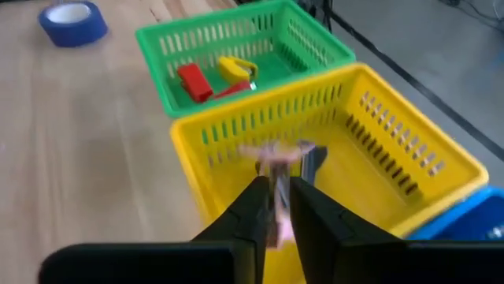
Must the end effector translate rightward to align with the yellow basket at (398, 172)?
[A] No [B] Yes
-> B
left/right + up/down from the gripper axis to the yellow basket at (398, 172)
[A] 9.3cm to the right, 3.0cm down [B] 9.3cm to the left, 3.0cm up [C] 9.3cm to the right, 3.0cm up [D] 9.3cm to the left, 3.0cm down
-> A
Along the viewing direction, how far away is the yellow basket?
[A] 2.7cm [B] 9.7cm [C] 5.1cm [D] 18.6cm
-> D
